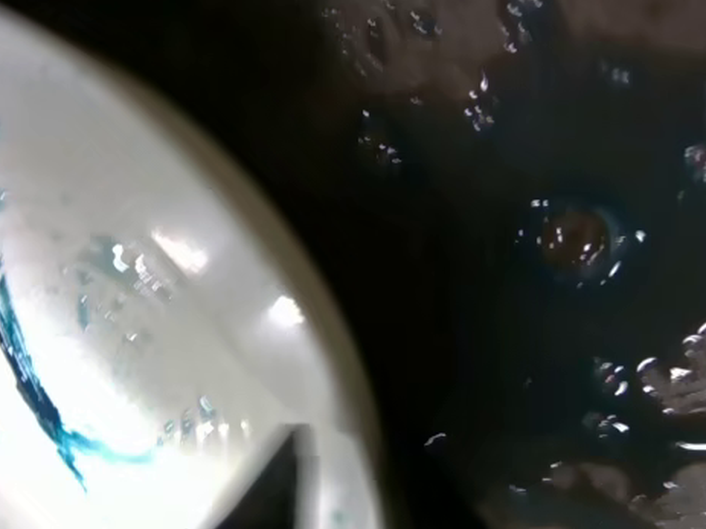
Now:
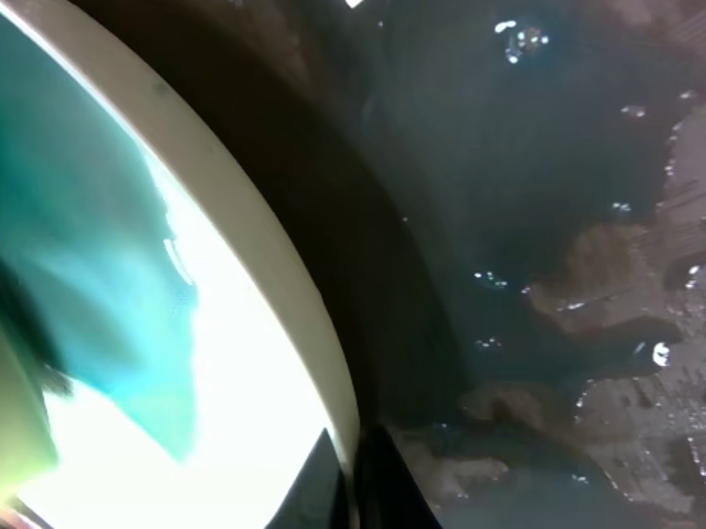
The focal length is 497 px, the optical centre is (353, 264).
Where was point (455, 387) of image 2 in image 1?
[541, 455]
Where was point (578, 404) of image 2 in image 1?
[666, 484]
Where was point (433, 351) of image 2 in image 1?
[528, 419]
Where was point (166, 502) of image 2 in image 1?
out of view
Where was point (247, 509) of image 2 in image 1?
out of view
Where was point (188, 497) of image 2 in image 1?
out of view
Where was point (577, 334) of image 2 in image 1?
[681, 417]
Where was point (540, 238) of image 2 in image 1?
[667, 329]
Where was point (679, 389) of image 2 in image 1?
out of view
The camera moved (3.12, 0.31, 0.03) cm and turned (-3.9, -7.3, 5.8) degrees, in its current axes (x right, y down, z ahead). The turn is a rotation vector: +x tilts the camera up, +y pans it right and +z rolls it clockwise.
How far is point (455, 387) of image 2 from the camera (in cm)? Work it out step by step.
Match in image 1: (541, 455)
Lens distortion: small
Without the rotation = (541, 455) rotated by (3.9, 7.3, -5.8) degrees = (630, 404)
Shift in x = 630 − 455 = 175 px
Pixels from centre = 630 − 353 = 277 px
Depth = (focal length × move right − pixels from centre × move ahead) / shift = (497 × 3.12 − 277 × 0.03) / 175 = (1550.64 − 8.31) / 175 = 1542.33 / 175 = 8.8 cm
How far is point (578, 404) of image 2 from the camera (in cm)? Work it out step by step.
Match in image 1: (666, 484)
Lens distortion: small
Without the rotation = (666, 484) rotated by (3.9, 7.3, -5.8) degrees = (774, 426)
Shift in x = 774 − 578 = 196 px
Pixels from centre = 774 − 353 = 421 px
Depth = (focal length × move right − pixels from centre × move ahead) / shift = (497 × 3.12 − 421 × 0.03) / 196 = (1550.64 − 12.63) / 196 = 1538.01 / 196 = 7.8 cm
